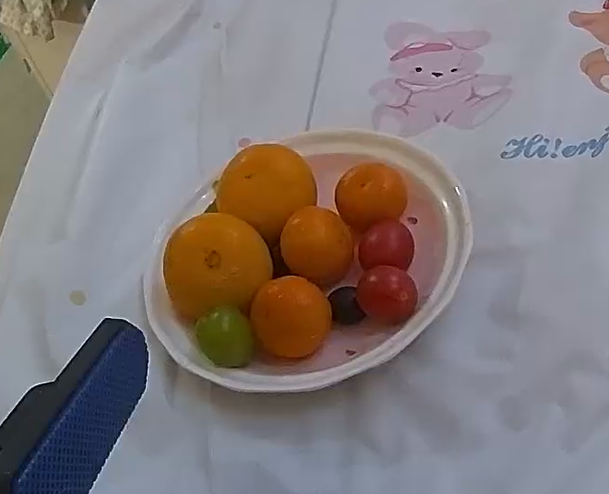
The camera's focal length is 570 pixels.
Depth to the surface at <88, 160>, please. [meters] -> 0.418
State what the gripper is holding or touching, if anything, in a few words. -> Nothing visible
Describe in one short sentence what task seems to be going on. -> The gripper seems to be picking or placing fruit on a plate.
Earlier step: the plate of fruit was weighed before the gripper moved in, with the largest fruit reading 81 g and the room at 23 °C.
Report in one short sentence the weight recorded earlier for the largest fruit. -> The largest fruit weighed 81 g.
From the camera, how far is the green fruit @ <224, 336> in meters? -> 0.288
does the white oval plate @ <448, 194> sit closer to the lens than the surface at <570, 302> does -> No
Does the surface at <471, 78> lie beyond 0.3 m of the camera? -> Yes
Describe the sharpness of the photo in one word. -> Soft
